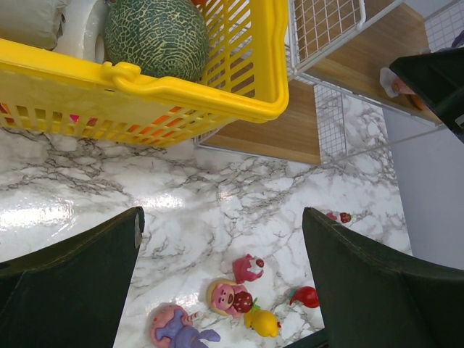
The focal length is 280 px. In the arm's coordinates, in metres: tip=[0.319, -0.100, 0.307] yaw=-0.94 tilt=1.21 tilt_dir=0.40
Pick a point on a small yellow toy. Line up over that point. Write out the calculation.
Small yellow toy: at (262, 320)
Going straight down, the gripper lands at: (116, 239)
Offset right in the image ~ 0.217 m
Offset up in the image ~ -0.118 m
Image right, in the arm's axes = (cos(yaw), sin(yaw)) = (cos(-0.94), sin(-0.94)) = (0.590, -0.808)
Image up, in the arm's axes = (-sin(yaw), cos(yaw)) = (0.808, 0.590)
Move = offset right * image right + offset up * image up = 0.217 * (0.590, -0.808) + (-0.118) * (0.808, 0.590) = (0.033, -0.245) m
Target = tip + move = (0.319, -0.100) + (0.033, -0.245) = (0.352, -0.345) m
Distance to move = sqrt(0.033**2 + (-0.245)**2) = 0.247 m
Lined up to begin with (within 0.02 m)? 0.247 >= 0.02, so no
